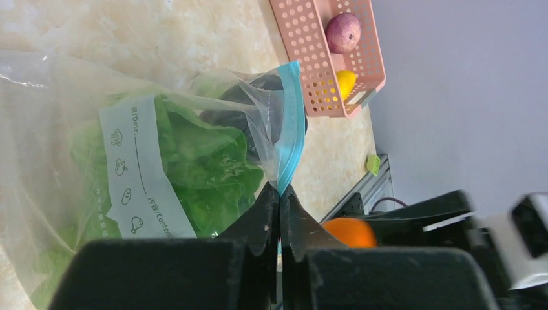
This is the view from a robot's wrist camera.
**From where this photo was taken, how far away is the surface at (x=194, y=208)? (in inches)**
It's roughly 6.7 inches from the lens.

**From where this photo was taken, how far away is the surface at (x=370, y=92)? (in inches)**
It's roughly 22.1 inches from the lens.

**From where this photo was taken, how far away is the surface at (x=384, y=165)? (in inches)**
It's roughly 31.9 inches from the lens.

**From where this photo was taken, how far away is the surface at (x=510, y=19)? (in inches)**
It's roughly 21.6 inches from the lens.

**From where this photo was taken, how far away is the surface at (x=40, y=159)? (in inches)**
It's roughly 9.4 inches from the lens.

